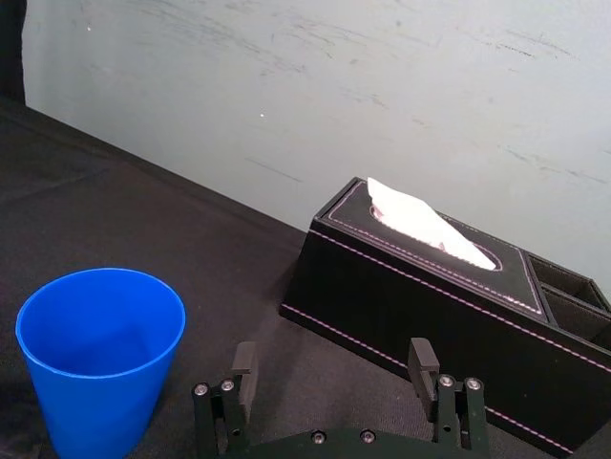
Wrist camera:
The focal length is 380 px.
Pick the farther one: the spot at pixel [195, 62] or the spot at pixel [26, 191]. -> The spot at pixel [195, 62]
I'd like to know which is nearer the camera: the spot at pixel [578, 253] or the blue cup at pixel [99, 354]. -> The blue cup at pixel [99, 354]
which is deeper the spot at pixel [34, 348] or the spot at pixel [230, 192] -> The spot at pixel [230, 192]
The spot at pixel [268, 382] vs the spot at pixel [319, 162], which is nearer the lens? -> The spot at pixel [268, 382]
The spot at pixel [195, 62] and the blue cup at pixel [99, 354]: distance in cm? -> About 62.2 centimetres
